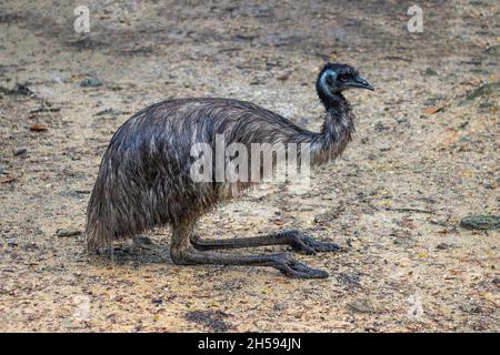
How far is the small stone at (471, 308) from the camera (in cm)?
437.9
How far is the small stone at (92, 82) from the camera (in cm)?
862.9
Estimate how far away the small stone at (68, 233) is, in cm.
536.3
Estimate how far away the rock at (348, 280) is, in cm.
473.8
